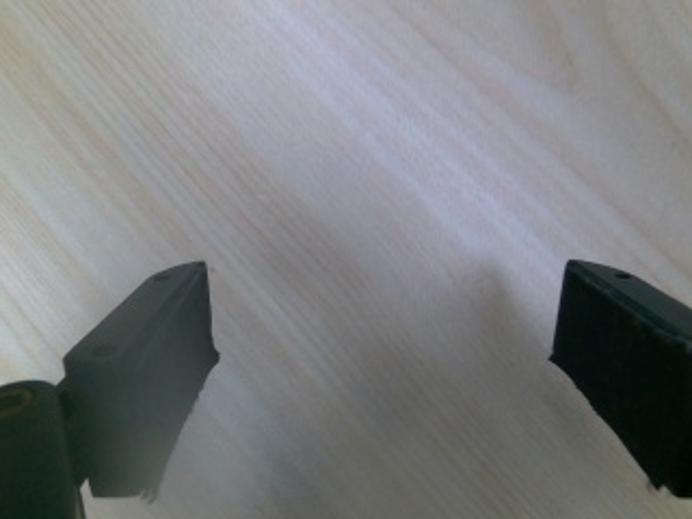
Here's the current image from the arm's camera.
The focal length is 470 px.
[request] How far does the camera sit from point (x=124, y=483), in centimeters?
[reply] 6.8
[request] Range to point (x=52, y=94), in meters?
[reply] 0.132
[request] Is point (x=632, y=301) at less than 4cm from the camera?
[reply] nope
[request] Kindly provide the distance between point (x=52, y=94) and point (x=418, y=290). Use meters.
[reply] 0.117
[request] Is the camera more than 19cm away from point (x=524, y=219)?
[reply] nope
